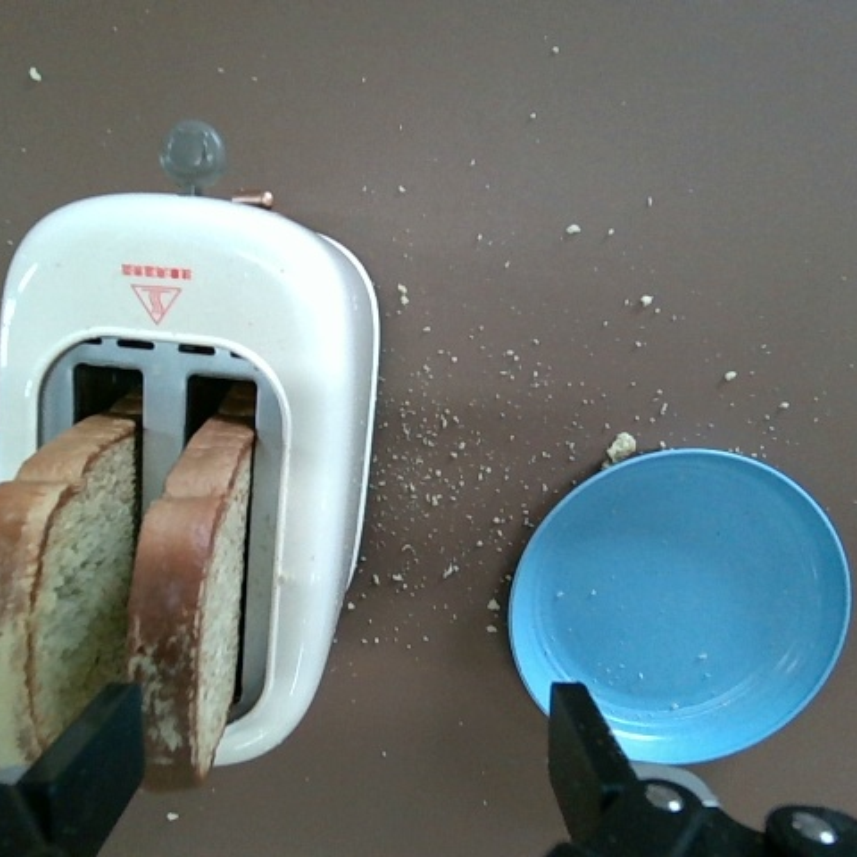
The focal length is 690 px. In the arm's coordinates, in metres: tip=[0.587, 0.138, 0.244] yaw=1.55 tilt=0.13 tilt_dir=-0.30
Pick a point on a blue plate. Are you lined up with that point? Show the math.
Blue plate: at (681, 588)
Going straight down, the gripper lands at: (389, 449)
Offset right in the picture ≈ 0.176 m
Offset up in the picture ≈ -0.087 m
Picture right, in the arm's axes = (cos(yaw), sin(yaw)) = (cos(1.55), sin(1.55)) = (0.021, 1.000)
Picture up, in the arm's axes = (-sin(yaw), cos(yaw)) = (-1.000, 0.021)
Move = offset right × picture right + offset up × picture up = 0.176 × (0.021, 1.000) + (-0.087) × (-1.000, 0.021) = (0.091, 0.174) m
New position = tip + move = (0.587, 0.138) + (0.091, 0.174) = (0.678, 0.312) m
Distance to move = √(0.091² + 0.174²) = 0.196 m
Lined up (within 0.02 m)? 0.196 ≥ 0.02, so no
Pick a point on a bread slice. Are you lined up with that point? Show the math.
Bread slice: at (184, 602)
Going straight down, the gripper lands at: (389, 449)
Offset right in the picture ≈ -0.044 m
Offset up in the picture ≈ 0.014 m (as if seen from straight overhead; perspective puts the point's pixel below the landing spot)
Picture right, in the arm's axes = (cos(yaw), sin(yaw)) = (cos(1.55), sin(1.55)) = (0.021, 1.000)
Picture up, in the arm's axes = (-sin(yaw), cos(yaw)) = (-1.000, 0.021)
Move = offset right × picture right + offset up × picture up = -0.044 × (0.021, 1.000) + 0.014 × (-1.000, 0.021) = (-0.015, -0.044) m
New position = tip + move = (0.587, 0.138) + (-0.015, -0.044) = (0.572, 0.094) m
Distance to move = √((-0.015)² + (-0.044)²) = 0.046 m
Lined up (within 0.02 m)? 0.046 ≥ 0.02, so no
